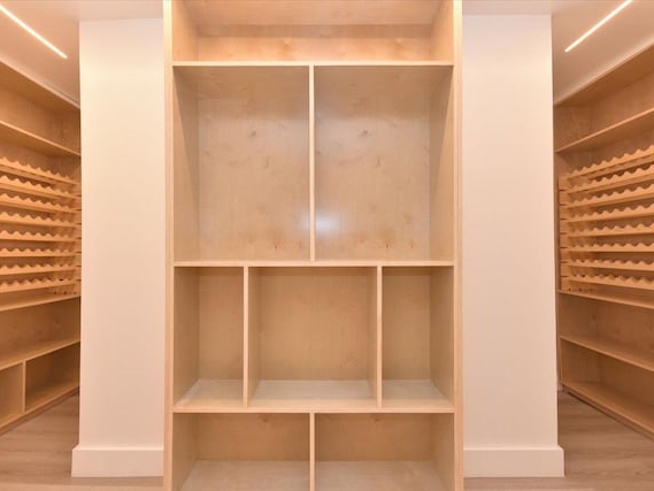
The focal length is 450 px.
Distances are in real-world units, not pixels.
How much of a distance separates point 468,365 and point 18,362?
3.09 metres

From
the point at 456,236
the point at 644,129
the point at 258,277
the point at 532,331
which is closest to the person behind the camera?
the point at 456,236

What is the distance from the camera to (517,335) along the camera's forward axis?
8.10 ft

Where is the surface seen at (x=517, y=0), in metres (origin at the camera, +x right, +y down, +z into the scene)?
(0.99, -1.27, 2.35)

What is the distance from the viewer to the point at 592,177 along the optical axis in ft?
11.9

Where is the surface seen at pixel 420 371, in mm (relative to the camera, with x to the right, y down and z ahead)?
(445, 605, 2155)

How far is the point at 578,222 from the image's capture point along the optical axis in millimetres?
3828

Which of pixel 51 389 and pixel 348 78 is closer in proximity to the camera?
pixel 348 78

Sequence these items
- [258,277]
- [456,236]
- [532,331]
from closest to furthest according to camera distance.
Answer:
[456,236], [258,277], [532,331]

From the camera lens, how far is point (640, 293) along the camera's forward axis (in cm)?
339

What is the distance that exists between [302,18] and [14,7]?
5.28 ft

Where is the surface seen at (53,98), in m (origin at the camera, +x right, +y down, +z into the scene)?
(-2.22, -1.19, 3.61)

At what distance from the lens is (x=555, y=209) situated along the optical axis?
4065 millimetres

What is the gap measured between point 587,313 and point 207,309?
137 inches

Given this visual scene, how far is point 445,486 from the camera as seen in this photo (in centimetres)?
186

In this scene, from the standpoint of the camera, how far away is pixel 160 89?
2464 millimetres

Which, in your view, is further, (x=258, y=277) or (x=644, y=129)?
(x=644, y=129)

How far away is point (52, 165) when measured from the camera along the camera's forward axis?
13.5 ft

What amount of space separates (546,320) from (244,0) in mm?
2215

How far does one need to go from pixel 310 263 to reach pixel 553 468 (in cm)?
184

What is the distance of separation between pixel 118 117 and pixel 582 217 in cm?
349

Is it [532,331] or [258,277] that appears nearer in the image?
[258,277]

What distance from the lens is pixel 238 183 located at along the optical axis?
7.11ft
